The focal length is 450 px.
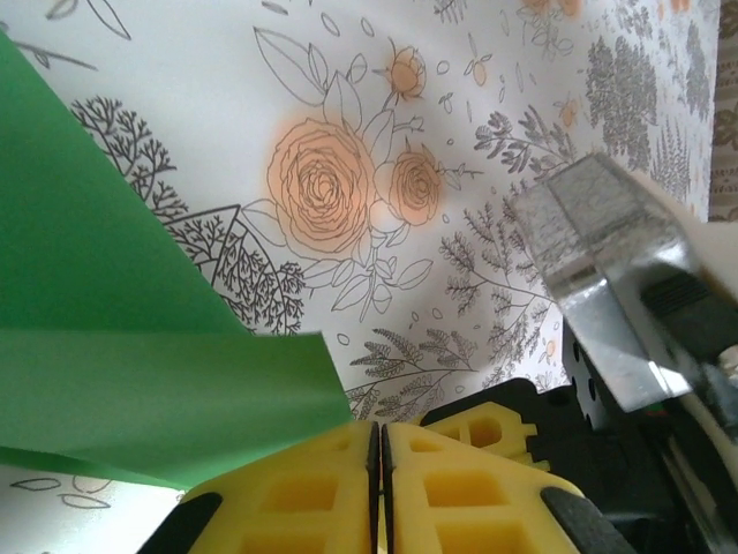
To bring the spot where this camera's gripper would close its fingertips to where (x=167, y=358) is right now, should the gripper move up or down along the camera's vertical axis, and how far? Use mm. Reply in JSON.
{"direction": "up", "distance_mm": 19}

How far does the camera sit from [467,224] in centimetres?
18.6

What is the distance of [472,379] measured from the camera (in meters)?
0.194

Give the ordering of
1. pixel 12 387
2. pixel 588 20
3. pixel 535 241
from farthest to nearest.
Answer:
pixel 588 20 > pixel 535 241 > pixel 12 387

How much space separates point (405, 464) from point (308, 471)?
0.050 ft

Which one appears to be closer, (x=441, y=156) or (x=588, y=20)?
(x=441, y=156)

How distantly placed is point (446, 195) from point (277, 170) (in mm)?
76

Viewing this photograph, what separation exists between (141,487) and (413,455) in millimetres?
67

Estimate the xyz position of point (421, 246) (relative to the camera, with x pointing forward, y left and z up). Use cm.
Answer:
(16.5, -1.8, 1.2)

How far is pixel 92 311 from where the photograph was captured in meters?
0.076

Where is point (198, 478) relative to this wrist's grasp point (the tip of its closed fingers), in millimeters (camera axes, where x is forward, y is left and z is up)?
(2, 39, -9)

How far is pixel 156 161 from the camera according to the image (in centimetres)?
9.9

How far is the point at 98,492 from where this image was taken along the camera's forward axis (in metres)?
0.094

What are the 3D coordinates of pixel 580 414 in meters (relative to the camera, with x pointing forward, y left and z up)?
(0.124, -0.058, -0.038)

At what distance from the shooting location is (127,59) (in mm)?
94

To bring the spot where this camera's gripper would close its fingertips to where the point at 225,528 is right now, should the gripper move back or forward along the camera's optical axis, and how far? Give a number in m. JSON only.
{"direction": "back", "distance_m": 0.037}

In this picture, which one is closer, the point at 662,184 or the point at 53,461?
the point at 53,461

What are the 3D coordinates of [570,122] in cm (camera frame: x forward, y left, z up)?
(25.3, -11.2, 8.8)

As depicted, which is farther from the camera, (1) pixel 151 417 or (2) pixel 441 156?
(2) pixel 441 156

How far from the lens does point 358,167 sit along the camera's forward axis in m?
0.142

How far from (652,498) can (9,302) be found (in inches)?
5.09

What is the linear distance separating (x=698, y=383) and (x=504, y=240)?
13.7 centimetres

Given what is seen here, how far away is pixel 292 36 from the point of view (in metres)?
0.122

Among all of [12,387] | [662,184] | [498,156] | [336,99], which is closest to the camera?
[12,387]

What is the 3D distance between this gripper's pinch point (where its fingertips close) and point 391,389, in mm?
65

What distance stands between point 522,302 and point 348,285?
4.56 inches

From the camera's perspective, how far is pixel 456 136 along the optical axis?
17.7 cm
